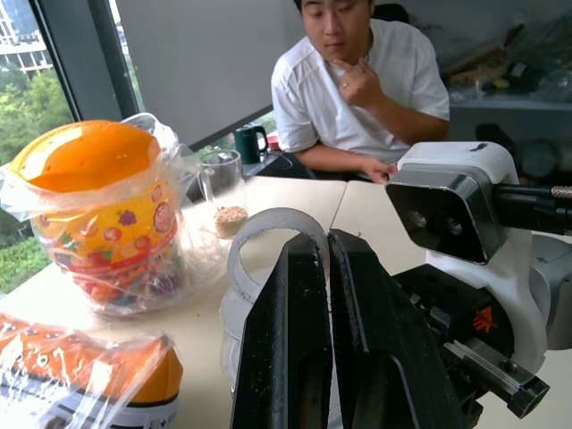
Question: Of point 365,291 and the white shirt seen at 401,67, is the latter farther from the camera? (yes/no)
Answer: Yes

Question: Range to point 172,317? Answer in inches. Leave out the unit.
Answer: 16.2

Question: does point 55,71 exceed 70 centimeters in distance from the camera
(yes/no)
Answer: Yes

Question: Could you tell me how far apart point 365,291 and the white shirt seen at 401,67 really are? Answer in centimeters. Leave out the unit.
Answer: 97.2

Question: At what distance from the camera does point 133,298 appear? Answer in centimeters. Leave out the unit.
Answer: 39.8

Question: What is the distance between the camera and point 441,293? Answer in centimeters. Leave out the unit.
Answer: 14.2

